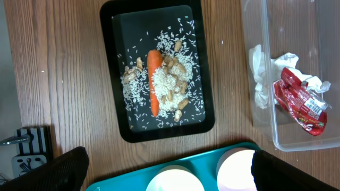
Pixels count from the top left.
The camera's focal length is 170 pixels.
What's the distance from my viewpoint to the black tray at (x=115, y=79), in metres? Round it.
Roughly 0.36 metres.
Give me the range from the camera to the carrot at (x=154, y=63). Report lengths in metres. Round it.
Maybe 0.33 metres.
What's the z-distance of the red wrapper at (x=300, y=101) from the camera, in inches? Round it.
It's 12 inches away.
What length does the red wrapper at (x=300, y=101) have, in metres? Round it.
I make the red wrapper at (x=300, y=101) about 0.12 metres.
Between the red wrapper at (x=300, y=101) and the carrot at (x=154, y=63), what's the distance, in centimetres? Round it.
The distance is about 27 centimetres.
